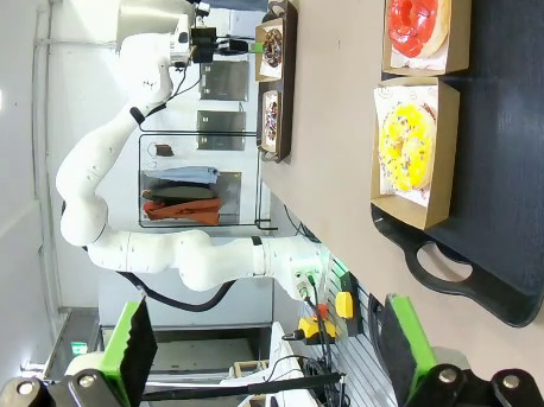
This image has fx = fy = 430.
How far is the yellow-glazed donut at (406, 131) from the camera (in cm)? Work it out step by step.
True span ≈ 9.2 cm
Edge pixels: (406, 103), (406, 191)
Apparent span = 191 − 103 = 88 px
Depth = focal length × true span / apparent span = 430 × 9.2 / 88 = 45.0 cm
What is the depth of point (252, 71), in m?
4.40
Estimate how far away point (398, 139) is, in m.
0.44
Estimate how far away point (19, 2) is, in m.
3.01
